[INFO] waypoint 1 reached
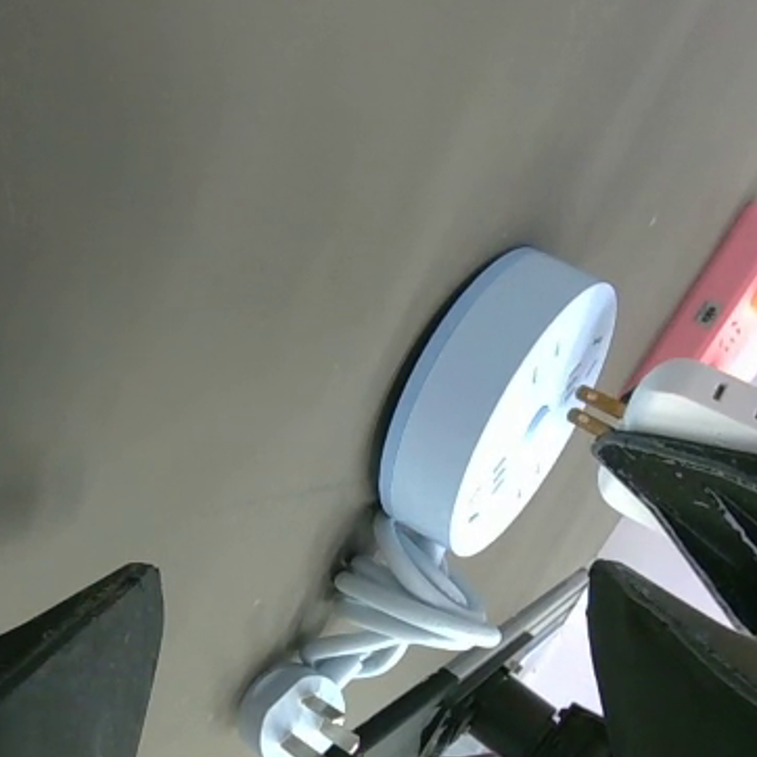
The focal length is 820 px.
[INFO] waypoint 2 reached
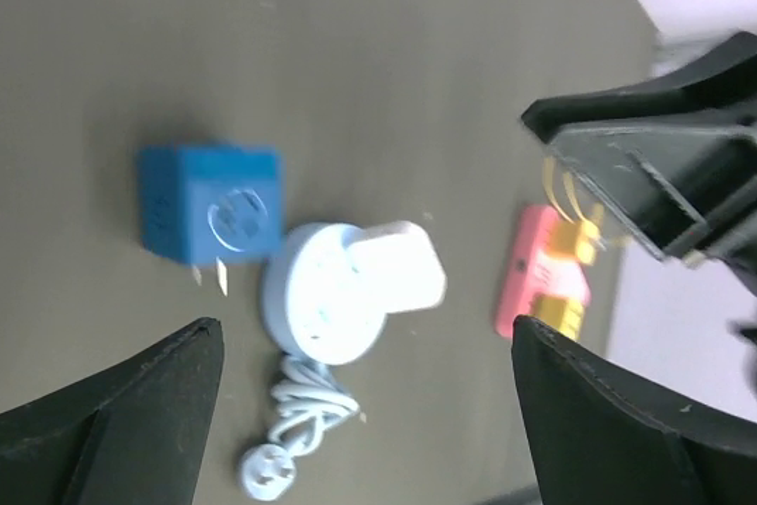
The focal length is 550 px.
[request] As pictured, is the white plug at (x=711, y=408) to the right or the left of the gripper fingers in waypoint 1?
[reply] Right
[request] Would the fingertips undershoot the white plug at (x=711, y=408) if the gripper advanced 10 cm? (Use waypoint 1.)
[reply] No
